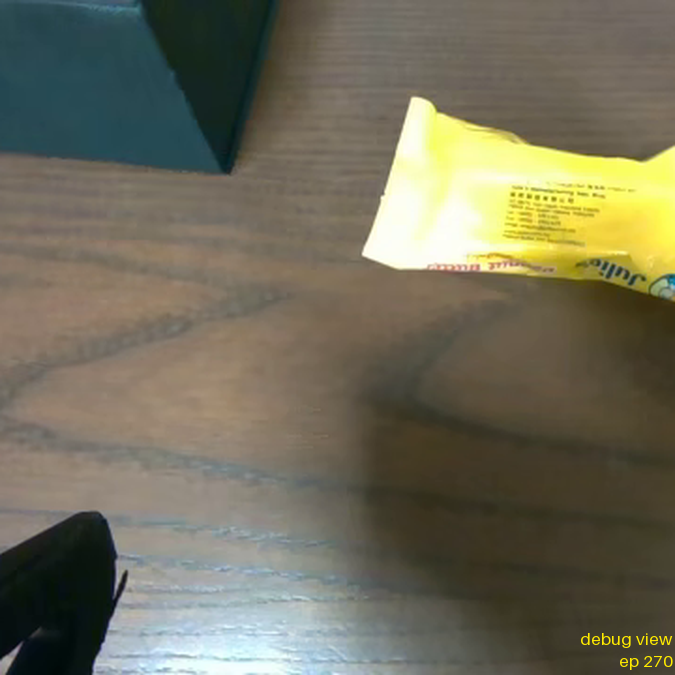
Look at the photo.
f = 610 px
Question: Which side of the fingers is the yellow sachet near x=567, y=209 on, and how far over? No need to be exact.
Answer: Close to 2 in right.

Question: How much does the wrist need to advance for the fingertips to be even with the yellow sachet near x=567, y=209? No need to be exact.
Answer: Approximately 5 in.

